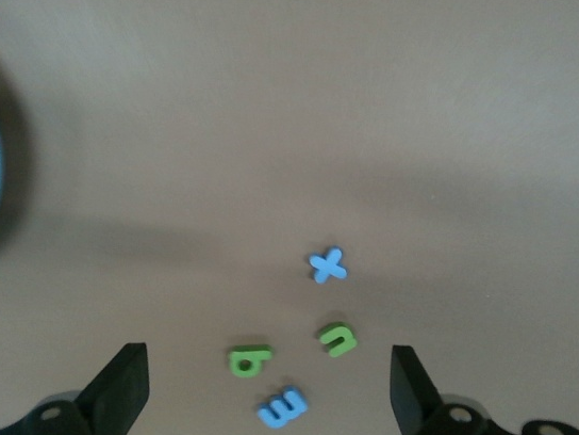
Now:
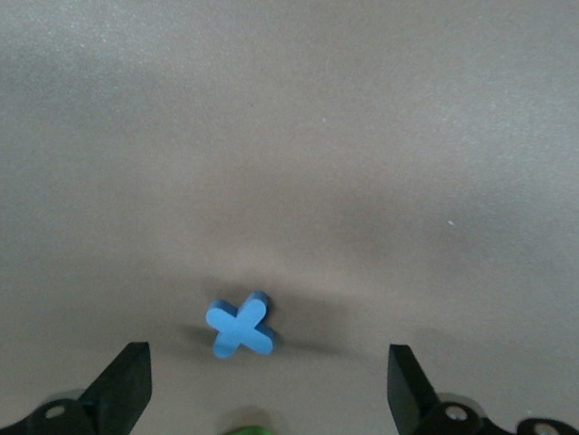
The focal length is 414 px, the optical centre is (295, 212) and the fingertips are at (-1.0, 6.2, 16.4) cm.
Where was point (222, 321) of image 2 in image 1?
[319, 263]
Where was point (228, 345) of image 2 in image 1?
[323, 276]
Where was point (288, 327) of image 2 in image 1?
[353, 263]
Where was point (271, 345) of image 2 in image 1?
[346, 273]
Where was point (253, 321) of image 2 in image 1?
[335, 261]
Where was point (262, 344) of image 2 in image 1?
[341, 273]
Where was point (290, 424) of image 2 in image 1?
[358, 319]
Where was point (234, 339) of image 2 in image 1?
[326, 272]
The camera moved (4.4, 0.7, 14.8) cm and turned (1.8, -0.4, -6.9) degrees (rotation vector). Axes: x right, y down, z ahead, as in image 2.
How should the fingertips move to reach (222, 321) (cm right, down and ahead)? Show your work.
Same point in image 1: (319, 263)
Lens distortion: small
Corrected for the turn = (319, 263) rotated by (-1.8, 0.4, 6.9) degrees = (315, 279)
Shift in x = 315 - 222 = 93 px
Pixels from centre = 315 - 295 = 20 px
Depth = (focal length × move right - pixels from centre × move ahead) / shift = (414 × 4.4 - 20 × 14.8) / 93 = (1821.6 - 296) / 93 = 1525.6 / 93 = 16.4 cm
Right of the camera = (x - centre x) × depth / focal length = (222 - 295) × 16.4 / 414 = -2.9 cm
Down from the camera = (y - centre y) × depth / focal length = (321 - 212) × 16.4 / 414 = 4.3 cm
Offset = (right, down, depth) - fingertips = (-2.9, 4.3, 16.4) - (-1.0, 6.2, 16.4) = (-1.9, -1.9, 0.0) cm
Between the fingers? no
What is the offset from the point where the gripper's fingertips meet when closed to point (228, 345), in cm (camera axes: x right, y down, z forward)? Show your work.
Same point in image 1: (323, 276)
Lens distortion: small
Corrected for the turn = (323, 276) rotated by (-1.8, 0.4, 6.9) degrees = (317, 292)
Shift in x = 317 - 228 = 89 px
Pixels from centre = 317 - 295 = 22 px
Depth = (focal length × move right - pixels from centre × move ahead) / shift = (414 × 4.4 - 22 × 14.8) / 89 = (1821.6 - 325.6) / 89 = 1496 / 89 = 16.8 cm
Right of the camera = (x - centre x) × depth / focal length = (228 - 295) × 16.8 / 414 = -2.7 cm
Down from the camera = (y - centre y) × depth / focal length = (345 - 212) × 16.8 / 414 = 5.4 cm
Offset = (right, down, depth) - fingertips = (-2.7, 5.4, 16.8) - (-1.0, 6.2, 16.4) = (-1.7, -0.8, 0.4) cm
Between the fingers? yes
